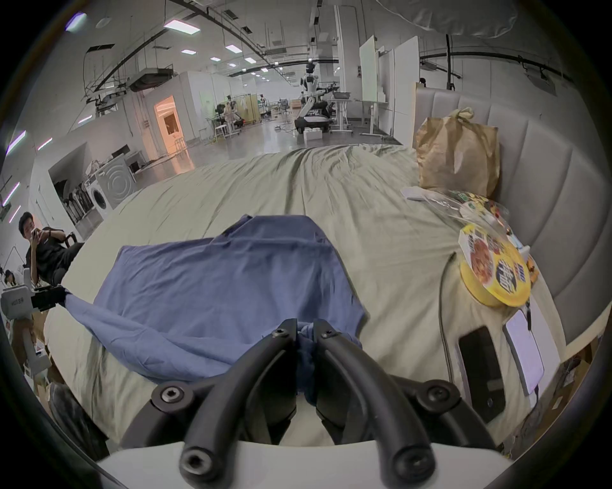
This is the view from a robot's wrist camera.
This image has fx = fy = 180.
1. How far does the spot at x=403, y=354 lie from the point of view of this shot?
18.9 centimeters.
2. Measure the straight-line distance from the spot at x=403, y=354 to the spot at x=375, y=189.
42.1 centimeters.
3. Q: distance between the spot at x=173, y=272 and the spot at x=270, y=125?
585.5 centimeters.
